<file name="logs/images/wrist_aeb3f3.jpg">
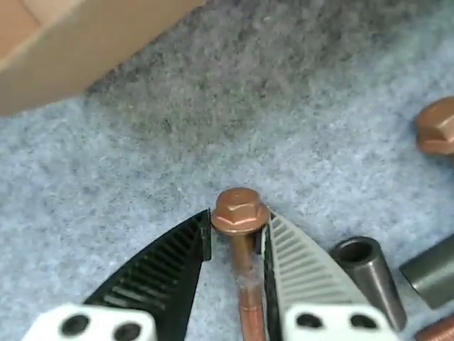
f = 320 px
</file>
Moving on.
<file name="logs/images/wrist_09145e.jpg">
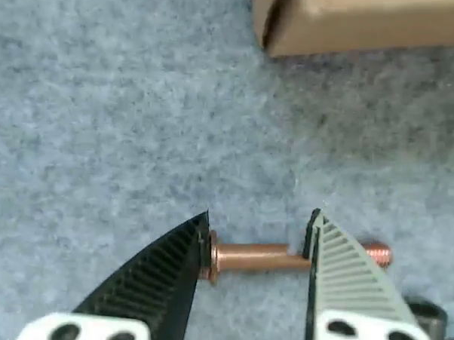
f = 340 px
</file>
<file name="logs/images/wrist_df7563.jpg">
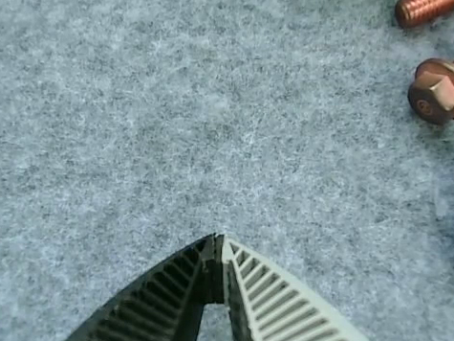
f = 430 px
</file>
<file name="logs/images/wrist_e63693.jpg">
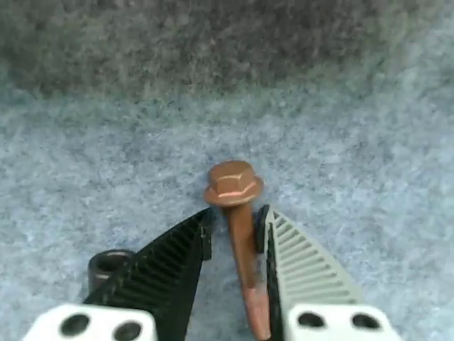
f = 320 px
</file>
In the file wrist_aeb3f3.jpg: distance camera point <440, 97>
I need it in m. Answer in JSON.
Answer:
{"estimate_m": 0.102}
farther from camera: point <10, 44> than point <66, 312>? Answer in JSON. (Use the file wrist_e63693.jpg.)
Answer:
{"estimate": true}
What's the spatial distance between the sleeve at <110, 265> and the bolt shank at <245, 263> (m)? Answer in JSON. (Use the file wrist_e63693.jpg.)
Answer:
{"estimate_m": 0.048}
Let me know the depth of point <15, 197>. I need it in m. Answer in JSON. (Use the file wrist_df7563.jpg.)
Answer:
{"estimate_m": 0.137}
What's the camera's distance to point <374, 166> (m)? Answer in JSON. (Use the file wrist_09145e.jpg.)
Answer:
{"estimate_m": 0.128}
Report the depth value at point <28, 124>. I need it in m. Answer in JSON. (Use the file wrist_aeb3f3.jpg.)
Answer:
{"estimate_m": 0.112}
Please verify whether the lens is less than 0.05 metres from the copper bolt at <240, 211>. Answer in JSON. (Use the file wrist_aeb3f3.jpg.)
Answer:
{"estimate": false}
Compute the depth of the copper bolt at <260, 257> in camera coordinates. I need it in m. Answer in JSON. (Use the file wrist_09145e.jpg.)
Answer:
{"estimate_m": 0.128}
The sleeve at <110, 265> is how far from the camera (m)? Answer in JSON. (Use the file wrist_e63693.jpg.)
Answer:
{"estimate_m": 0.113}
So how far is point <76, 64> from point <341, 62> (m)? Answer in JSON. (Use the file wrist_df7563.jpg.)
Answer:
{"estimate_m": 0.084}
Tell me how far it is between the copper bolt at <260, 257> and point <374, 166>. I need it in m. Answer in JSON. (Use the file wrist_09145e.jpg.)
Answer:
{"estimate_m": 0.054}
